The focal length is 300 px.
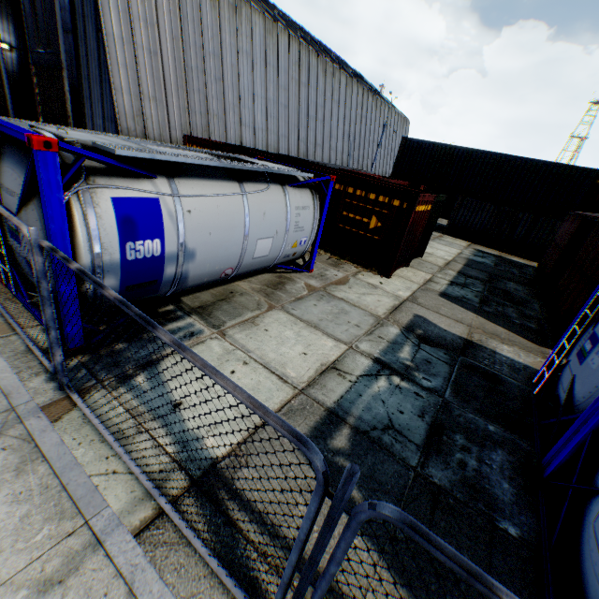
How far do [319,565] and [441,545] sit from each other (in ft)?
7.62

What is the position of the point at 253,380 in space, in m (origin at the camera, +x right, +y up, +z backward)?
(-0.76, -1.33, -4.93)

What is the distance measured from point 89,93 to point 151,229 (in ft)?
59.6

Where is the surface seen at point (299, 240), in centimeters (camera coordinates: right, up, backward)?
(-1, 169, -852)

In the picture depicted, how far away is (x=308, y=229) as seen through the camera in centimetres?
867

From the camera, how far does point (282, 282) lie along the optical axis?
8.73 meters

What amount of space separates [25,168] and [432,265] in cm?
1412

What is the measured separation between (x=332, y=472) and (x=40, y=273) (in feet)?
13.5

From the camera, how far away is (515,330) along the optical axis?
9047 millimetres

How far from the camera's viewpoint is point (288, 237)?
8039mm

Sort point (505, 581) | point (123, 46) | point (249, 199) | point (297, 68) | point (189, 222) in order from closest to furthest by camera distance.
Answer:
point (505, 581) < point (189, 222) < point (249, 199) < point (123, 46) < point (297, 68)

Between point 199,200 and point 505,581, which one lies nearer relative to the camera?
point 505,581

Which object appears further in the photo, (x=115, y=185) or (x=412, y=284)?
(x=412, y=284)

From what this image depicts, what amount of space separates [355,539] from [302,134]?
30.1m

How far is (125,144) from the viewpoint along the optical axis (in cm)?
493

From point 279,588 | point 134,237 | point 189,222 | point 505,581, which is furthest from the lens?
point 189,222

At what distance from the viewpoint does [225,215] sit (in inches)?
237

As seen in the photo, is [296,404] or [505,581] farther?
[296,404]

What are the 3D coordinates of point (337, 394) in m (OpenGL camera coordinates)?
(0.64, -1.60, -5.04)

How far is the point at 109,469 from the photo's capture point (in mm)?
3271

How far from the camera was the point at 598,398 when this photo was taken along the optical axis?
385cm

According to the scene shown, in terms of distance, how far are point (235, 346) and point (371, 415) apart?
267cm

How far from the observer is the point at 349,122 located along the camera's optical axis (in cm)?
3388
